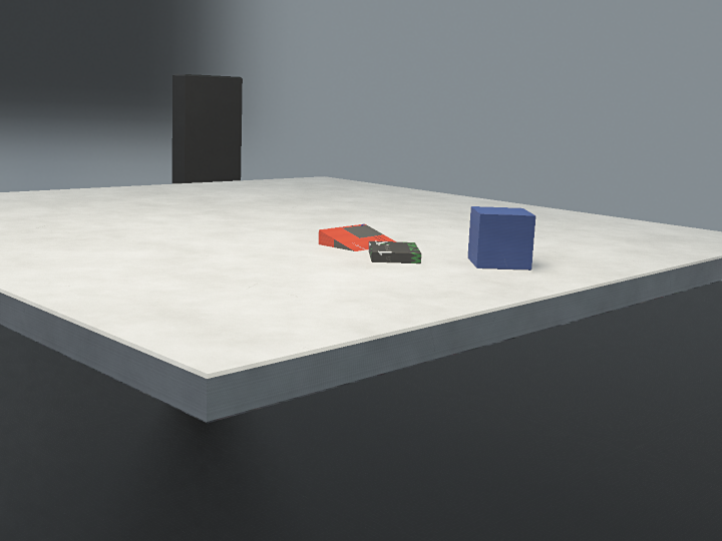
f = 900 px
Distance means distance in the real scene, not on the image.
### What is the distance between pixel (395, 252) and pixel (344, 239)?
95 mm

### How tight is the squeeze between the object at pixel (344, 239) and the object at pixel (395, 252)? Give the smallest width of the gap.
7 mm

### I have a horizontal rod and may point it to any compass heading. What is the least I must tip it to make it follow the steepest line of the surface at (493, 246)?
90°

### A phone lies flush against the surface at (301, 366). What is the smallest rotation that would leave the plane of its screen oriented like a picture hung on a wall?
0°

